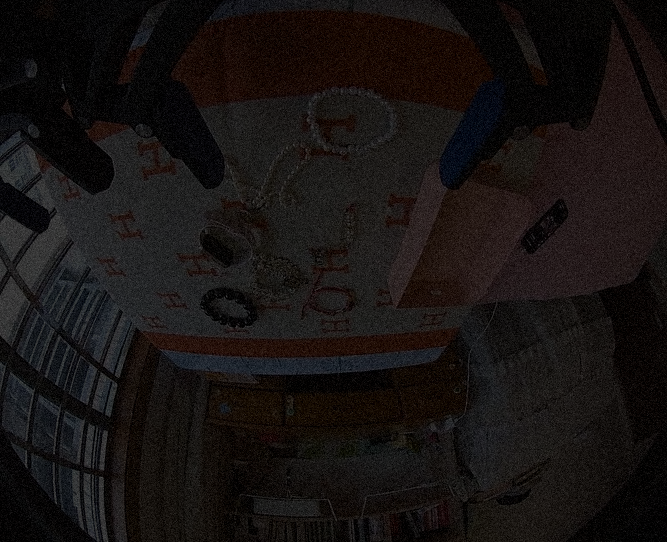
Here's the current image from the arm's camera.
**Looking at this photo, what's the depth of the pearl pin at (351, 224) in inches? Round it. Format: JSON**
{"answer_in": 11}

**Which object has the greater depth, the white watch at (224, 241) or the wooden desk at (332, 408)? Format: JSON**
{"answer": "wooden desk"}

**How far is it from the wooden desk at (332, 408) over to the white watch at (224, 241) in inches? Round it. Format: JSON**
{"answer_in": 36}

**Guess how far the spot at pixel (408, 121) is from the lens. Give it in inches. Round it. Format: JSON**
{"answer_in": 8}

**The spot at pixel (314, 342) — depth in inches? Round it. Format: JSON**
{"answer_in": 18}

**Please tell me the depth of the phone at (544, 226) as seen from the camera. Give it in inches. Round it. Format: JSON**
{"answer_in": 18}

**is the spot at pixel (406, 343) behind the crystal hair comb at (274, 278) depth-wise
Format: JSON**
{"answer": true}

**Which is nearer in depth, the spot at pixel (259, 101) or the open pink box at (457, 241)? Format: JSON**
{"answer": "spot at pixel (259, 101)"}

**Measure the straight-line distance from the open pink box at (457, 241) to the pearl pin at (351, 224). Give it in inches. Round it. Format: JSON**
{"answer_in": 6}

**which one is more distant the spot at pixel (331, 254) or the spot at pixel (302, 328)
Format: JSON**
{"answer": "spot at pixel (302, 328)"}

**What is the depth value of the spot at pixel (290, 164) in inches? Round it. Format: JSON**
{"answer_in": 9}

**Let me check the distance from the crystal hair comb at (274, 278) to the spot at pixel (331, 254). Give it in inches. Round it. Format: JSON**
{"answer_in": 3}

